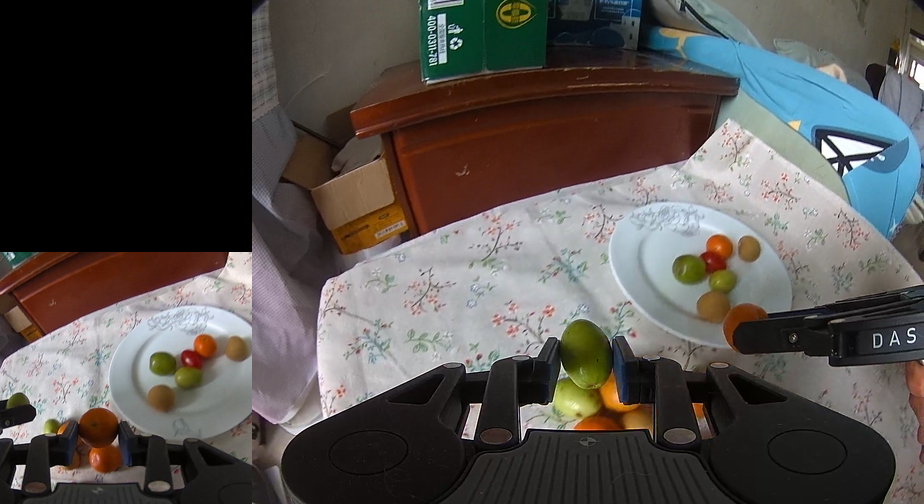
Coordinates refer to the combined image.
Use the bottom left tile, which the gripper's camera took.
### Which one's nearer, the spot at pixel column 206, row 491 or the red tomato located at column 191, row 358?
spot at pixel column 206, row 491

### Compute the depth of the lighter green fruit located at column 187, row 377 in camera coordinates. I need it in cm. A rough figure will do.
22

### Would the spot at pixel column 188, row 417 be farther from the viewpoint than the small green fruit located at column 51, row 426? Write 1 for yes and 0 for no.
0

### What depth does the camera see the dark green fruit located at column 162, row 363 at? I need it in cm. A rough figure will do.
24

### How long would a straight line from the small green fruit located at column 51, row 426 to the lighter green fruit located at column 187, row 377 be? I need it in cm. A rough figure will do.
17

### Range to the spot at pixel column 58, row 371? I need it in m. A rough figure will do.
0.35

